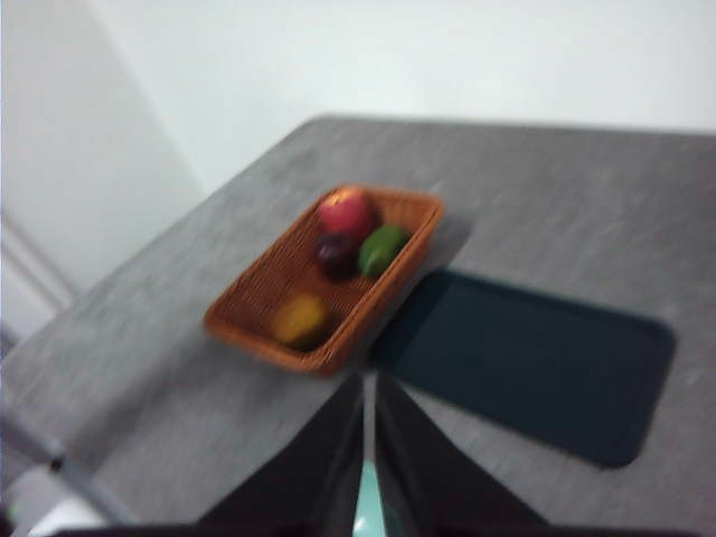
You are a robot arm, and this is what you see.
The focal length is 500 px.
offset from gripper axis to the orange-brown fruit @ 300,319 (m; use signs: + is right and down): [-0.07, 0.18]
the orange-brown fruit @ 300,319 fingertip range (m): 0.43
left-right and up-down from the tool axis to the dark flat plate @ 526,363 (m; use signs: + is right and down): [0.15, 0.19]
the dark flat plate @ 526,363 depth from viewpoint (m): 0.49
